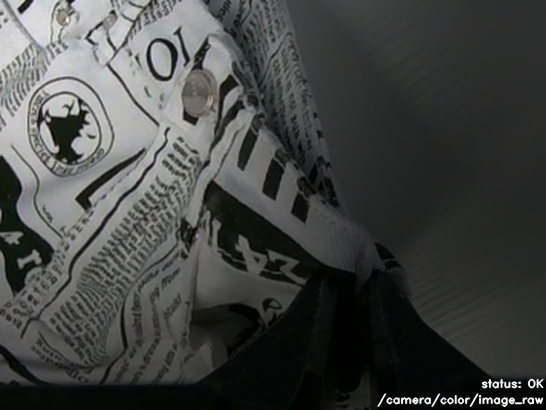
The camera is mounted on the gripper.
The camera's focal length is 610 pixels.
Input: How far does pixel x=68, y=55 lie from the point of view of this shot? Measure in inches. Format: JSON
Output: {"estimate_in": 11.3}
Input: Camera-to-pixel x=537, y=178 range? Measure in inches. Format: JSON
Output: {"estimate_in": 9.8}
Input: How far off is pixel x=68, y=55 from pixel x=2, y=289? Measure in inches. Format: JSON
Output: {"estimate_in": 4.6}
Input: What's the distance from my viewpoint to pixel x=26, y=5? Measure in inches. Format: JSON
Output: {"estimate_in": 11.5}
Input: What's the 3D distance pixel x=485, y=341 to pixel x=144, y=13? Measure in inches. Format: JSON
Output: {"estimate_in": 8.3}
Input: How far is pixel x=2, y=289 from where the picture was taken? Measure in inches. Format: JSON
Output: {"estimate_in": 12.1}
